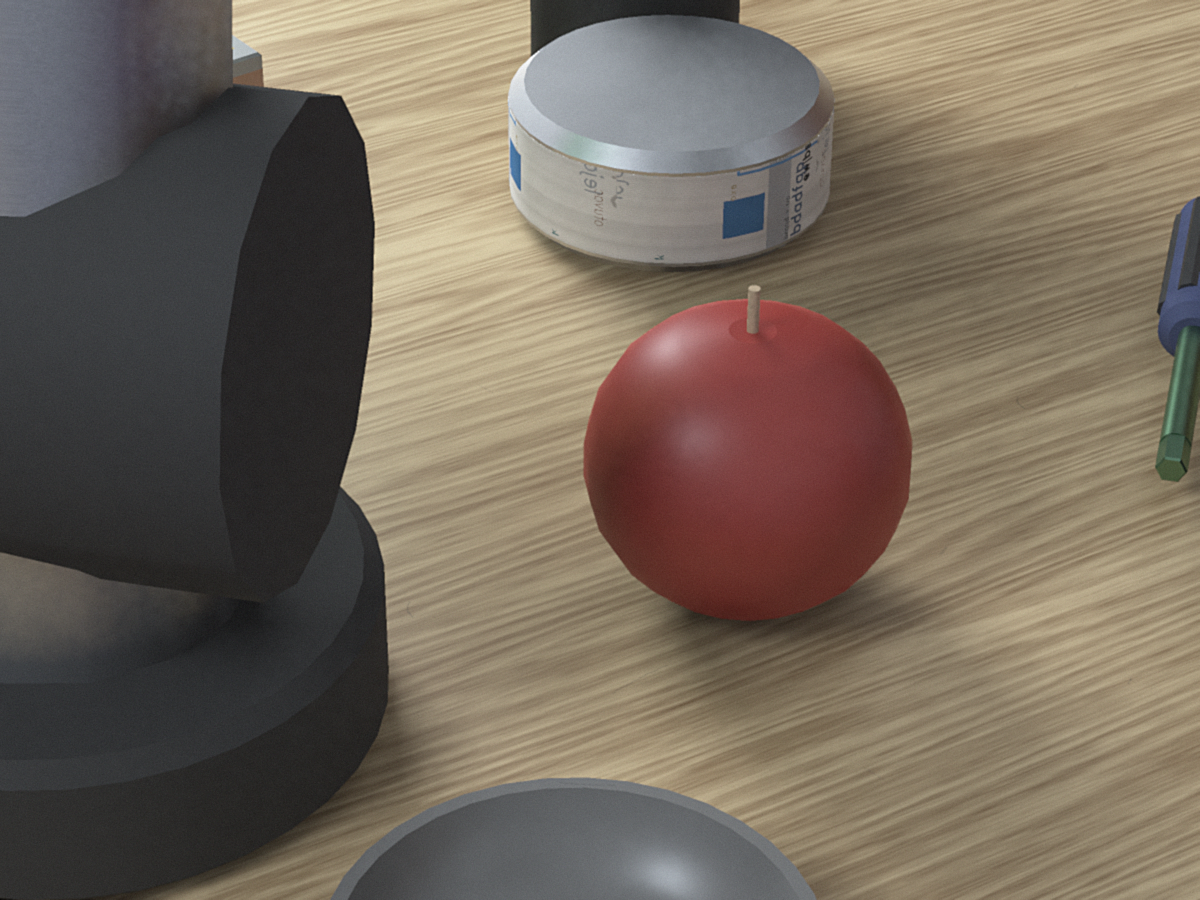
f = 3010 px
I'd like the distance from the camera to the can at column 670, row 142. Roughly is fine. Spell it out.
seventy-six centimetres
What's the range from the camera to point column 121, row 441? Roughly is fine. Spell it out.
fifty-two centimetres
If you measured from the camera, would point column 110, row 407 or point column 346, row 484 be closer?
point column 110, row 407
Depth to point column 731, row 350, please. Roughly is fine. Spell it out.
sixty-two centimetres
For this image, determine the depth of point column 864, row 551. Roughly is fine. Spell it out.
sixty-three centimetres
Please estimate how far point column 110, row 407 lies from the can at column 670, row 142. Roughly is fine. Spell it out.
twenty-six centimetres
